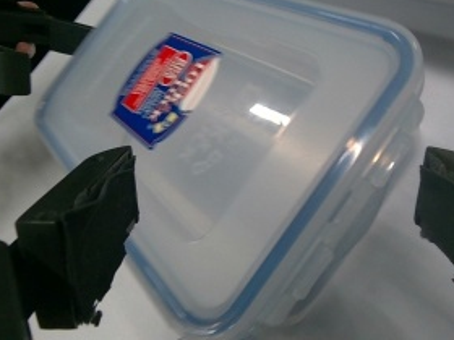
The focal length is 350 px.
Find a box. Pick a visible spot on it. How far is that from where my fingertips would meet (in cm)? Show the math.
Where the fingertips would meet: at (273, 166), depth ≈ 11.2 cm
Box: at (235, 138), depth ≈ 13.1 cm
Forward = object depth - fingertip depth = 13.1 - 11.2 = 1.9 cm
Right of the fingertips ≈ -1.2 cm
Down from the fingertips ≈ -0.9 cm
Total distance = √(forward² + right² + down²) = √(1.9² + (-1.2)² + (-0.9)²) = 2.4 cm
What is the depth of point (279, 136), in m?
0.122
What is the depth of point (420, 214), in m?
0.089
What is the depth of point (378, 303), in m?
0.146
